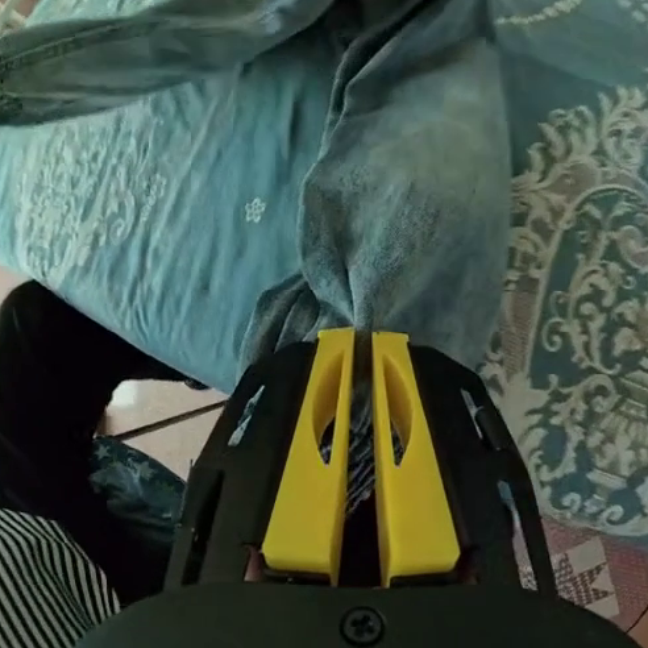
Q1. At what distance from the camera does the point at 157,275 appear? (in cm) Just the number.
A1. 36.3

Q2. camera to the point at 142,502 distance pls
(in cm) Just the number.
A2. 35.1

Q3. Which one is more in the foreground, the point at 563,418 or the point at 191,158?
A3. point at 563,418

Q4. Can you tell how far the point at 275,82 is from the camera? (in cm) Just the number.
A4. 32.9

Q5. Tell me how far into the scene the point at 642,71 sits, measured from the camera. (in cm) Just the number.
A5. 21.9

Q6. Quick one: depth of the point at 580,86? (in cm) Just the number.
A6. 24.3

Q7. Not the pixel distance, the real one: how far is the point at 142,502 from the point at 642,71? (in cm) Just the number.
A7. 67.9

